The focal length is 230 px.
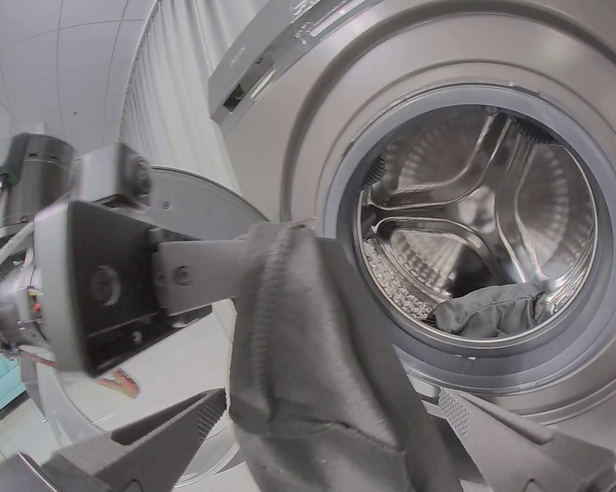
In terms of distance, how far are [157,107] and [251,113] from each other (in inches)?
89.80

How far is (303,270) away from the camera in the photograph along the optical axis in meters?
0.079

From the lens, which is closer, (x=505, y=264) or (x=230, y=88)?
(x=230, y=88)

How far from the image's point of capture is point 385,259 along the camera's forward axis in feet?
1.813

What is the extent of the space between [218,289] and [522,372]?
0.974 ft

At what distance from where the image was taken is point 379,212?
53.8 cm

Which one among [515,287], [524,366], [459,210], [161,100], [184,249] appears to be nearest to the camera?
[184,249]

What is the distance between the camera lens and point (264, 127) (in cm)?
28.3

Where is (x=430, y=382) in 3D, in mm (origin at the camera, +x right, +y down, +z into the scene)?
(162, 179, 242)

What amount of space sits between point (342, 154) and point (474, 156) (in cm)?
30.8

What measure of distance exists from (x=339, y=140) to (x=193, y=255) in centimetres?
20.4

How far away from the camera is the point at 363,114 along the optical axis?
205 millimetres

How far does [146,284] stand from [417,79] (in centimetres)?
23.4

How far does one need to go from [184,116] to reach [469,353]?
6.448 ft

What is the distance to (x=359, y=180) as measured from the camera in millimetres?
250

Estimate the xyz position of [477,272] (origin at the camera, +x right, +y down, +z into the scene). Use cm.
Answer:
(37.1, 4.9, 42.0)

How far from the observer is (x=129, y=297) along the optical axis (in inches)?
2.65

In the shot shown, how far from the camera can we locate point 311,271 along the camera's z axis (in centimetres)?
7.8

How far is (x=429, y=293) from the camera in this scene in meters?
0.515

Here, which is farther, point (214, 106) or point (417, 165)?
point (417, 165)

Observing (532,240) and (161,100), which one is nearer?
(532,240)

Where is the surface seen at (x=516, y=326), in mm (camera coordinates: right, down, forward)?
(323, 116, 254)

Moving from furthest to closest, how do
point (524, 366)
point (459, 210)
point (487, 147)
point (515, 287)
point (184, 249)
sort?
1. point (459, 210)
2. point (487, 147)
3. point (515, 287)
4. point (524, 366)
5. point (184, 249)
